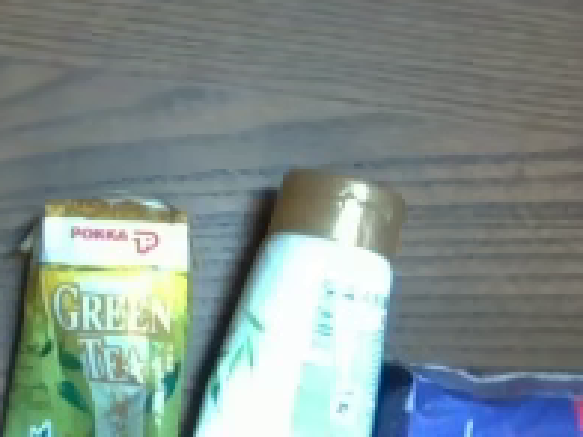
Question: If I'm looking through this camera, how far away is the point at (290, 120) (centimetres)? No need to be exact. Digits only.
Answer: 41

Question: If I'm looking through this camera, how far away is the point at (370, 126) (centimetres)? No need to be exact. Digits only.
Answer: 42

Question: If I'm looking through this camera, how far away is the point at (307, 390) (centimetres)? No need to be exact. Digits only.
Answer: 35

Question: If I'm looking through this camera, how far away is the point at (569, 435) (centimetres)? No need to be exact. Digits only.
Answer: 36

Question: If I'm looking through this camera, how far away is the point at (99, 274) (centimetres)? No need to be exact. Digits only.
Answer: 33

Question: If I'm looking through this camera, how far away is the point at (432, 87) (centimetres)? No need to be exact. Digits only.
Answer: 43

